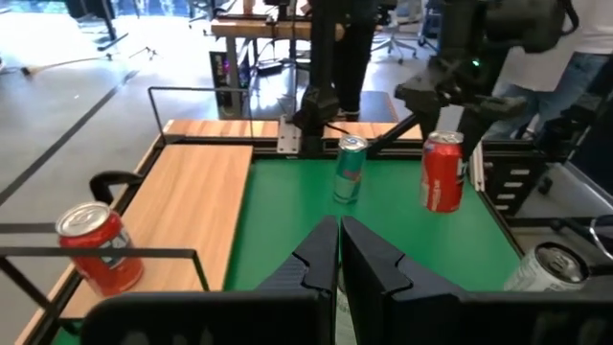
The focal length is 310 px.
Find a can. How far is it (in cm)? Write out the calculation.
Position in the image: (351, 143)
Opposite edges: (346, 202), (354, 135)
Apparent span = √((354 − 346)² + (202 − 135)²) = 67 px
Real span ≈ 13.8 cm
Depth = focal length × real span ÷ apparent span = 310 × 13.8 ÷ 67 = 63.9 cm
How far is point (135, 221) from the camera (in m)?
0.53
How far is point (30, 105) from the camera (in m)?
2.76
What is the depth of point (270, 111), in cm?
275.3
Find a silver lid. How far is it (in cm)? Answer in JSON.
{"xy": [83, 218], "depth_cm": 36.0}
